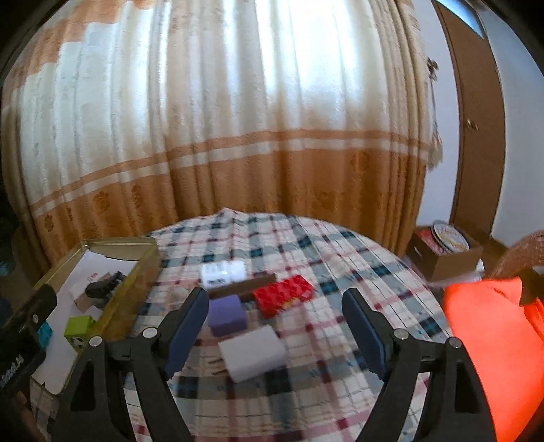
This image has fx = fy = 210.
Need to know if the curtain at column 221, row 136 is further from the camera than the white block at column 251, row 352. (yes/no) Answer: Yes
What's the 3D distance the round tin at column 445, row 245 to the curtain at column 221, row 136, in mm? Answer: 980 mm
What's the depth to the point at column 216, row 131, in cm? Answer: 51.3 cm
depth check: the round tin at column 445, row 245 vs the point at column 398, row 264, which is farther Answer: The round tin at column 445, row 245
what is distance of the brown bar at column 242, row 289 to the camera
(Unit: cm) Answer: 23.7 cm
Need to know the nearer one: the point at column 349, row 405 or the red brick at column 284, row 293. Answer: The point at column 349, row 405
